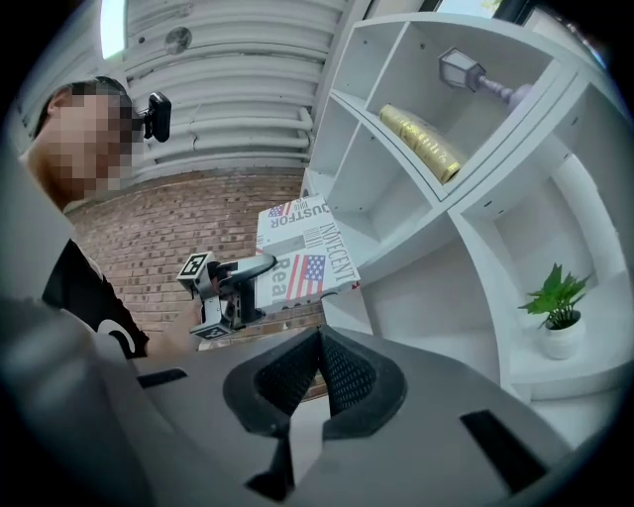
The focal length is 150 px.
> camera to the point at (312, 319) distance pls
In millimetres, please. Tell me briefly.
The distance from the camera to the point at (312, 319) is 830 millimetres.
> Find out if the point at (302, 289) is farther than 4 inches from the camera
Yes
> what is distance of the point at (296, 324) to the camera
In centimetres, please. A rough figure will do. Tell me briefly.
The camera sees the point at (296, 324) at a depth of 80 centimetres.
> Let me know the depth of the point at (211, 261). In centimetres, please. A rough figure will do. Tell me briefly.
The point at (211, 261) is at a depth of 23 centimetres.
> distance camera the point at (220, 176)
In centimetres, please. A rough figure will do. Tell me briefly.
The z-distance from the camera to the point at (220, 176) is 110 centimetres.
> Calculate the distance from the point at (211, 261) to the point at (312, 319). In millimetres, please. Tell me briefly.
The distance separating the point at (211, 261) and the point at (312, 319) is roughly 722 millimetres.
